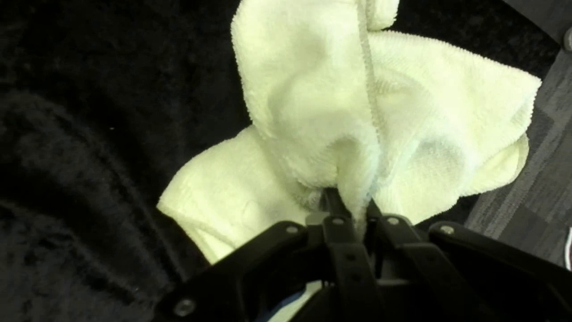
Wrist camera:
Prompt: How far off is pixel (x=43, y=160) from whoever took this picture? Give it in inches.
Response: 7.6

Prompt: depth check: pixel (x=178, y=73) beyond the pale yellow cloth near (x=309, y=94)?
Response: Yep

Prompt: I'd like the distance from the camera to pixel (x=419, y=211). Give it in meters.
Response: 0.178

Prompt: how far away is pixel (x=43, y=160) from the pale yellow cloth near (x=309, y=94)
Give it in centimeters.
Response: 16.2

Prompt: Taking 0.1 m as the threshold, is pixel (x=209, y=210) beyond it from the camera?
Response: Yep

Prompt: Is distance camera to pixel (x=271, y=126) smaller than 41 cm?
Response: Yep

